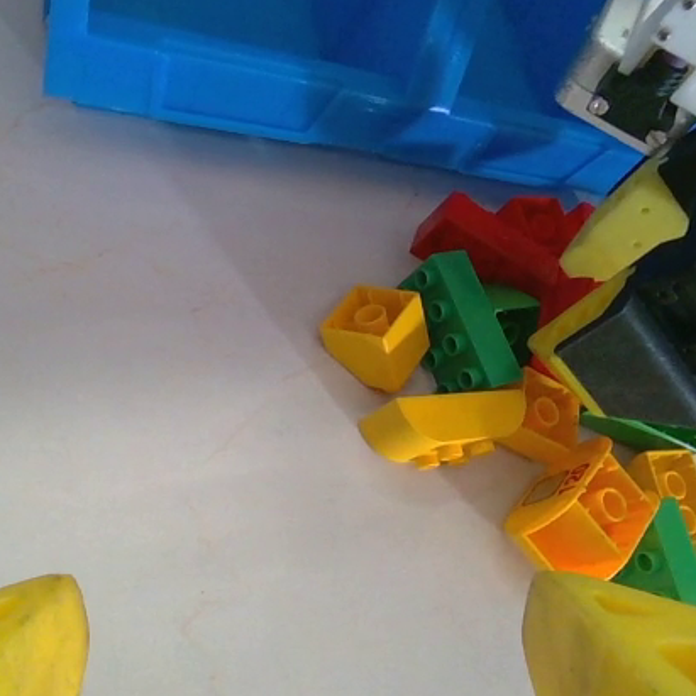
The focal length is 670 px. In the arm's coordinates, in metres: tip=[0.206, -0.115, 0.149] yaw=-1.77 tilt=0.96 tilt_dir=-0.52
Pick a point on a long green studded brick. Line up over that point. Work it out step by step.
Long green studded brick: at (468, 359)
Where the gripper would land: (123, 647)
Gap right in the image ≈ 0.125 m
Gap up in the image ≈ 0.110 m
Image right, in the arm's axes = (cos(yaw), sin(yaw)) = (cos(-1.77), sin(-1.77)) = (-0.198, -0.980)
Image up, in the arm's axes = (-sin(yaw), cos(yaw)) = (0.980, -0.198)
Move = gap right · image right + gap up · image up = 0.125 · (-0.198, -0.980) + 0.110 · (0.980, -0.198) = (0.083, -0.144) m
Target = tip + move = (0.206, -0.115) + (0.083, -0.144) = (0.289, -0.259) m
Distance to move = √(0.083² + (-0.144)²) = 0.166 m
Already lined up (within 0.02 m)? 0.166 ≥ 0.02, so no
